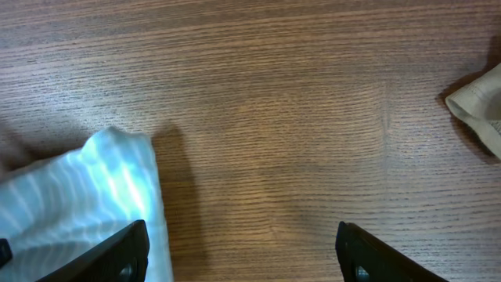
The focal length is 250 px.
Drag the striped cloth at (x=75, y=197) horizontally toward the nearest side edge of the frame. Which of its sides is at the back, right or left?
Right
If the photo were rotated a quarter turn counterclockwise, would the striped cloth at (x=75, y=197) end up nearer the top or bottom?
Bottom
